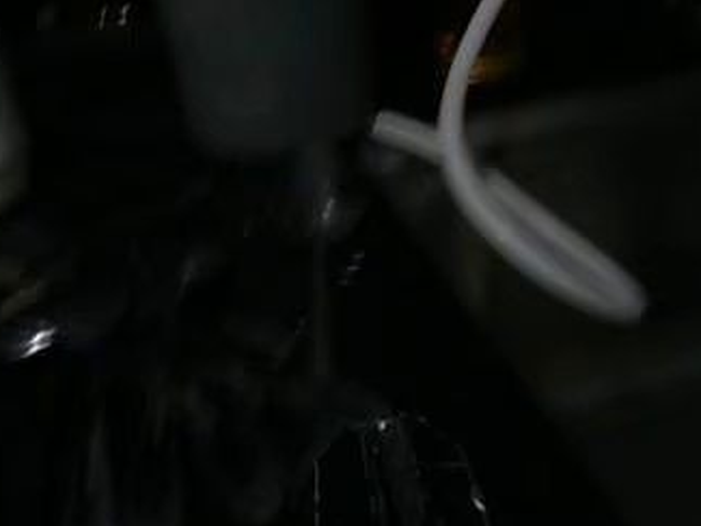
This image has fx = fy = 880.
What depth does the camera see point (249, 136) at?
[a] 0.464 metres [b] 0.271 metres
=> a
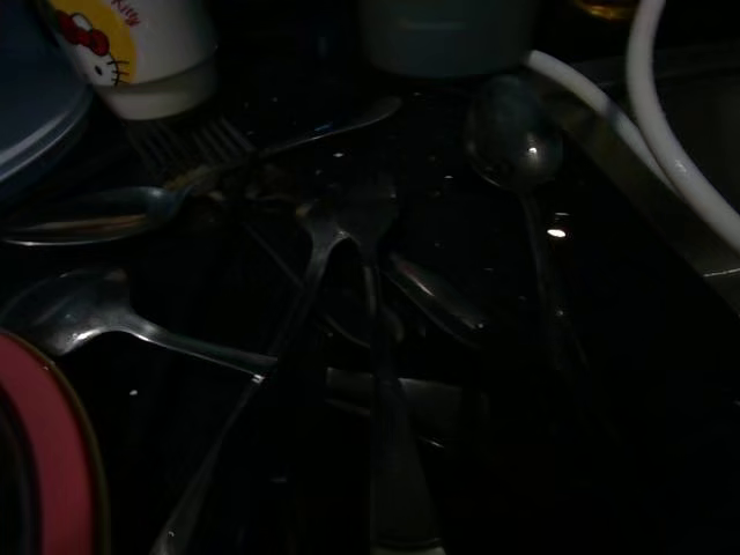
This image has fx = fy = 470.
What depth does the camera see point (135, 170) at?
[a] 0.444 metres [b] 0.222 metres
=> b
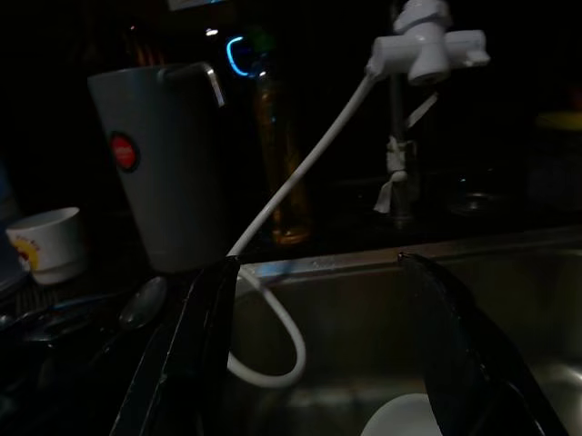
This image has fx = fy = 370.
What depth does the camera see point (357, 310) at?
[a] 0.461 metres [b] 0.925 metres
=> a
